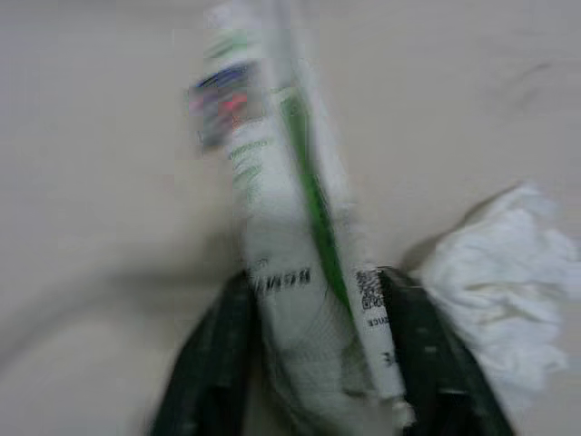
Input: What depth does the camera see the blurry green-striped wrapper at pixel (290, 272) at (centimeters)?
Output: 8.6
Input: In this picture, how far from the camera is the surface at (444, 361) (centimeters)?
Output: 6.9
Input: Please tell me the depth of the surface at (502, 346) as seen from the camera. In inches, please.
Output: 3.7
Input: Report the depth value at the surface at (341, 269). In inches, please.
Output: 3.4
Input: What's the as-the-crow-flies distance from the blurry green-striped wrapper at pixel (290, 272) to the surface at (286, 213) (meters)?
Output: 0.014
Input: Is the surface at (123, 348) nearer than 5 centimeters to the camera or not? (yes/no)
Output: no
